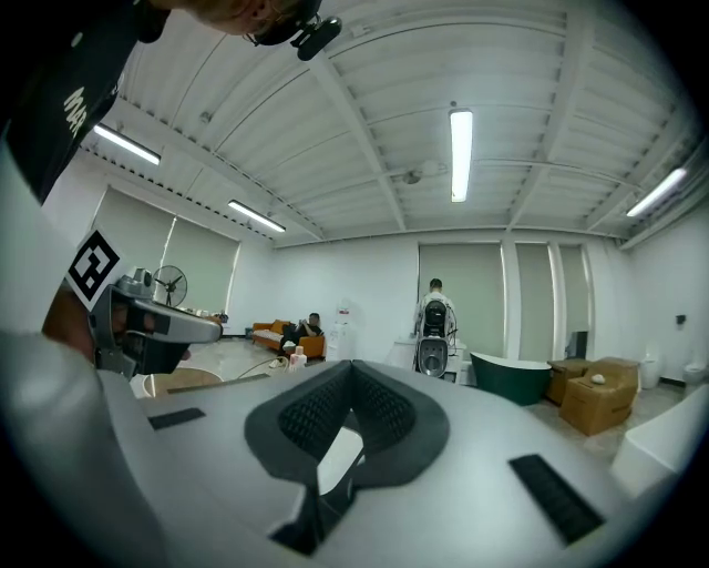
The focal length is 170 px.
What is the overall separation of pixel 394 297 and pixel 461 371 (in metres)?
1.660

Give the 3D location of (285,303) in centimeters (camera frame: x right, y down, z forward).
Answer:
(-180.4, 58.0, 408.3)

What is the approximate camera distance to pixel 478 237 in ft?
8.433

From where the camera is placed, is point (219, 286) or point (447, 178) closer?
point (447, 178)

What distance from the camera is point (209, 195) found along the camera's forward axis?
2.430 m

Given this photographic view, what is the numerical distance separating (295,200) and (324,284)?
1.859m

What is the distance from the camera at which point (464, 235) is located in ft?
8.811

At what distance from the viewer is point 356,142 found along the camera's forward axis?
4.958 feet

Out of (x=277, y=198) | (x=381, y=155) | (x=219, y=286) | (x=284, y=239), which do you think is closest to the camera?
(x=381, y=155)

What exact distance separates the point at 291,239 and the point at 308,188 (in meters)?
2.245

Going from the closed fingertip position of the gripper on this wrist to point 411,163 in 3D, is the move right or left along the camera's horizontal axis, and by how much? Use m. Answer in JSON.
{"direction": "right", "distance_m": 0.673}

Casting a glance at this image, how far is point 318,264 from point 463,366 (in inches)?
139.27

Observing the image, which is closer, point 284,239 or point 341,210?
point 341,210

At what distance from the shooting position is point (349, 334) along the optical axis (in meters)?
3.034

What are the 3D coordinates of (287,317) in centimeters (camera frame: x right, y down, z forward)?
(-170.2, 92.5, 395.8)

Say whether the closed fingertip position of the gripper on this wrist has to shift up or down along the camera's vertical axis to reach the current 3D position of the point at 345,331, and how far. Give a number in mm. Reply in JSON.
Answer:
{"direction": "down", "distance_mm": 851}

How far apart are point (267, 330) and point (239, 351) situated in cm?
93.5

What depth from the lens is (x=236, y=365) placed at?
2155 millimetres

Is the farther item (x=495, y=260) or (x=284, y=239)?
(x=284, y=239)

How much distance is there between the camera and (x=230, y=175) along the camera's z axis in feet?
5.992

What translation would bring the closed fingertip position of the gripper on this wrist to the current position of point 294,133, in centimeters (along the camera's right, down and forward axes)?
(-65.6, -163.9, 129.2)

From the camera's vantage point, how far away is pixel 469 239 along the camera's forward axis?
8.675 ft

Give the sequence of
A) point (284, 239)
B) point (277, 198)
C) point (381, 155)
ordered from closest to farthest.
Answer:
1. point (381, 155)
2. point (277, 198)
3. point (284, 239)

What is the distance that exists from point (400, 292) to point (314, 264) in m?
2.150

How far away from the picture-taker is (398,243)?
10.551 feet

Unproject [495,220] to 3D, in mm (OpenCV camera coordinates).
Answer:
(2339, -1012, 2223)

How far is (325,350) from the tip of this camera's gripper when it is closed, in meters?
3.580
